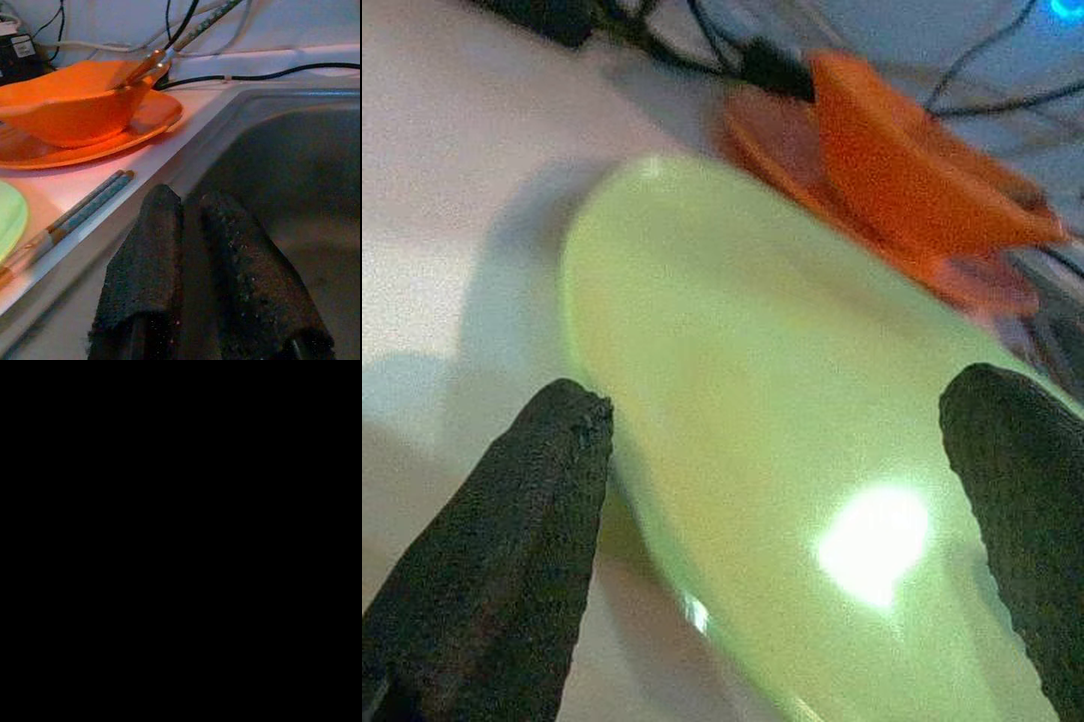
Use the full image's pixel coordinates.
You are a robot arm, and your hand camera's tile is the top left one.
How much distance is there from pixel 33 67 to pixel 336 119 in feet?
1.756

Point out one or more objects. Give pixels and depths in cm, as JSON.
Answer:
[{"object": "orange plate", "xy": [151, 117], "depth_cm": 33.2}]

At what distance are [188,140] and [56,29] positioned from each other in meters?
0.435

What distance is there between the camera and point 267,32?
1.332ft

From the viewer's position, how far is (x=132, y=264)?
0.064 meters

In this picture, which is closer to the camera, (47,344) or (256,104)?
(47,344)

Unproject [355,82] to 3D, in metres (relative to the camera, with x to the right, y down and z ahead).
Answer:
(0.211, -0.117, 0.365)

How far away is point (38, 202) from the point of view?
0.232 meters

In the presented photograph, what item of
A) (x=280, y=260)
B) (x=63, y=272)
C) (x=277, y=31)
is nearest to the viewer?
(x=280, y=260)

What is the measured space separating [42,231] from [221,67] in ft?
1.183

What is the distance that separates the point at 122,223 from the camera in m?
0.193

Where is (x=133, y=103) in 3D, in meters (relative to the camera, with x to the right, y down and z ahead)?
(-0.045, -0.072, 0.286)

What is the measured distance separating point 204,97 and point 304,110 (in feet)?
0.447

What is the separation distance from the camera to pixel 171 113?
329 mm

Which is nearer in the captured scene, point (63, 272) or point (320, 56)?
point (63, 272)

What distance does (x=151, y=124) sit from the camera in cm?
31.9

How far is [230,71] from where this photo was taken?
0.450 meters

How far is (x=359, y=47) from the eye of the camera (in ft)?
1.201
